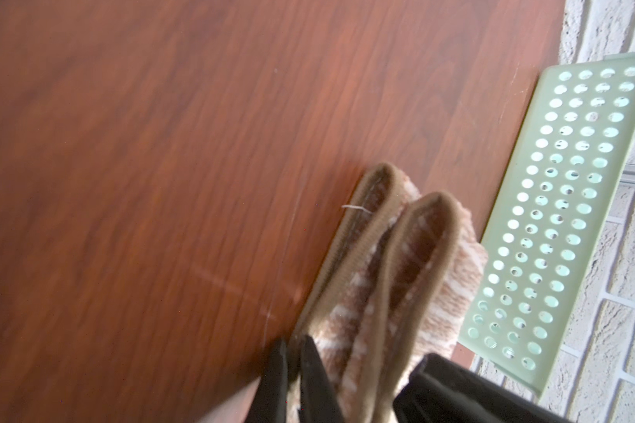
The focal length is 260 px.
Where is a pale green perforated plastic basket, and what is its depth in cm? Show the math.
Pixel: (567, 163)
Edge pixels: (495, 365), (603, 60)
Apparent size = √((603 - 495)² + (365 - 60)²) = 324 px
Real size ≈ 30.2 cm
Distance from the camera = focal length × real size / apparent size = 260 × 30.2 / 324 = 24.2 cm
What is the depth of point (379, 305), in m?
0.098
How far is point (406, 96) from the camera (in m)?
0.117
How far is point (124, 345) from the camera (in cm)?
6.0
